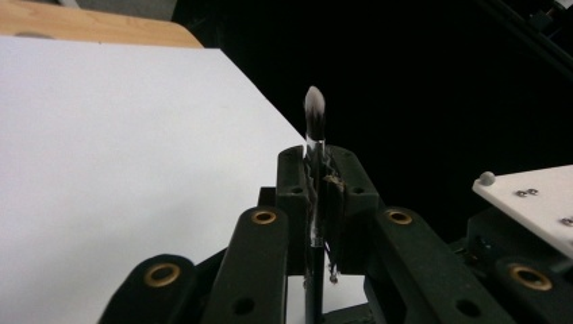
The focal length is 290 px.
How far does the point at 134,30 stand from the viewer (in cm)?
43.2

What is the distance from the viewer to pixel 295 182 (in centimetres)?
8.5

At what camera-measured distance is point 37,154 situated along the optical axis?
224 millimetres

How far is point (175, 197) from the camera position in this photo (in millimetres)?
267

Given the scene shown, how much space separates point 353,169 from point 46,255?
0.682 feet

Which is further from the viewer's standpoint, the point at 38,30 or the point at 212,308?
the point at 38,30

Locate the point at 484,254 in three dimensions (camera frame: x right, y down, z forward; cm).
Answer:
(10.6, 4.9, 15.6)

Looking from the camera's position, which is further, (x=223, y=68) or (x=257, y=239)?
(x=223, y=68)

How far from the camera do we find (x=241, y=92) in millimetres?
450

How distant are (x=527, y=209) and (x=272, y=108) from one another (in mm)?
379

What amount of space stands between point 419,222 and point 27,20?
450 millimetres

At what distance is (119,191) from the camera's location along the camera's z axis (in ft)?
0.792

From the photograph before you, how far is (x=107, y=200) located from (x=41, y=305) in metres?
0.081

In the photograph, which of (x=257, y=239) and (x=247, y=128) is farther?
(x=247, y=128)

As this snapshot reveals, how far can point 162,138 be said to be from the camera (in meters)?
0.305

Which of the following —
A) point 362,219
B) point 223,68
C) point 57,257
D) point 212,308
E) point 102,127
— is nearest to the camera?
point 212,308

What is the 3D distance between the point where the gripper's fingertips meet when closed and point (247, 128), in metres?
0.297

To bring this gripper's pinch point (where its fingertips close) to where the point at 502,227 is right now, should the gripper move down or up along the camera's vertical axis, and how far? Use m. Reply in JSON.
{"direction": "down", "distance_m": 0.025}

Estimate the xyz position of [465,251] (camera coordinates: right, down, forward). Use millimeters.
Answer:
(107, 54, 174)

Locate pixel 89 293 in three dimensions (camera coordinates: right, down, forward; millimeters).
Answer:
(-126, 84, 186)

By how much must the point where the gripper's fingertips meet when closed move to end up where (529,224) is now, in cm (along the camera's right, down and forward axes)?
(9.7, 2.0, 1.5)

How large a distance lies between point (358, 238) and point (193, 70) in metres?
0.398

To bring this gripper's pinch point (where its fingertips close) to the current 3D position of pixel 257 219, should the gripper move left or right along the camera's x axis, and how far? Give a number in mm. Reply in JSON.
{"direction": "left", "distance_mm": 17}

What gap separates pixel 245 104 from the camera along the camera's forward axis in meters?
0.434

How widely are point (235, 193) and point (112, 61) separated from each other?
0.696 ft

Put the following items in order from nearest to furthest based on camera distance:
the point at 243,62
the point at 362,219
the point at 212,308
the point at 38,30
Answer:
the point at 212,308, the point at 362,219, the point at 38,30, the point at 243,62

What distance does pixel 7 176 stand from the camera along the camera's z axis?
203mm
